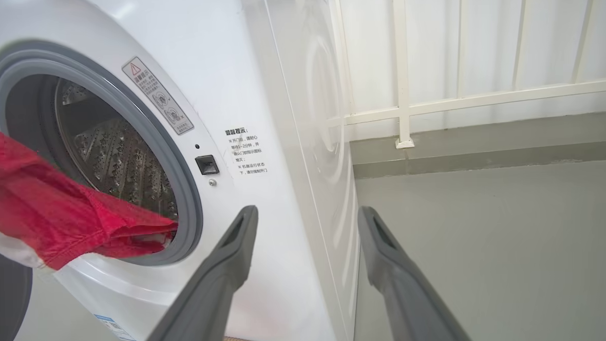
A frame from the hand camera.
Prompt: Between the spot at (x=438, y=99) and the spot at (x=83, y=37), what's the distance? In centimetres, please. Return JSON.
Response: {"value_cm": 111.0}

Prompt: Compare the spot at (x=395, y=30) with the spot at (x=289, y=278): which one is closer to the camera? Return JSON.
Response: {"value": "spot at (x=289, y=278)"}

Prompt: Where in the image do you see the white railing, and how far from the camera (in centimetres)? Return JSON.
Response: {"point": [402, 111], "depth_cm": 98.3}

